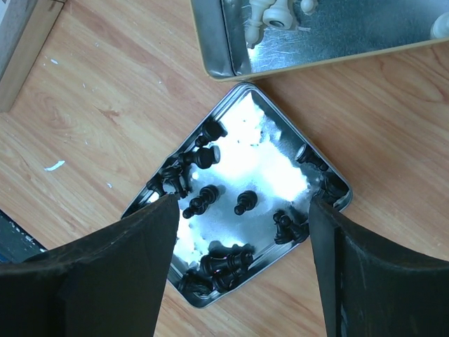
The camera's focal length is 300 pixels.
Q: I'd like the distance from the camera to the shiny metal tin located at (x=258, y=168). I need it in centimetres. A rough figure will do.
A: 24
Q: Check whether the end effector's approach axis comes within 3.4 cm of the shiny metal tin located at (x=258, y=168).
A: No.
